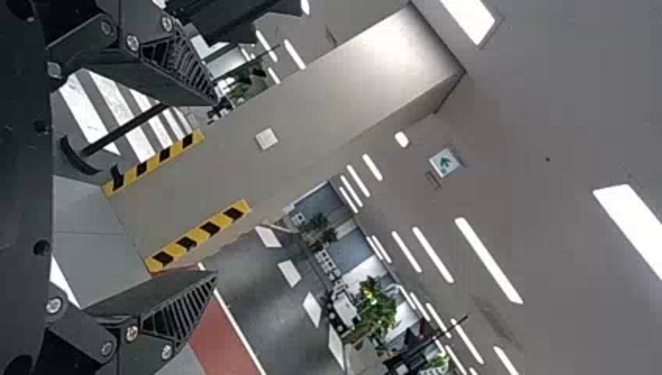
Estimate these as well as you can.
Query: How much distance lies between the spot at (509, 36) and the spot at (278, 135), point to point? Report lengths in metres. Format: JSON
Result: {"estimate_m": 1.61}
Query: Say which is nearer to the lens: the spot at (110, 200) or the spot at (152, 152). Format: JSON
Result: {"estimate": "spot at (110, 200)"}
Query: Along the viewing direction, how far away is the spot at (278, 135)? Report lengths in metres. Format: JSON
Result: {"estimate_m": 2.47}
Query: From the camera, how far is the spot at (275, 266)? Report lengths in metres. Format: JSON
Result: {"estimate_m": 6.54}
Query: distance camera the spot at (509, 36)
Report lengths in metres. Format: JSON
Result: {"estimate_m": 2.01}
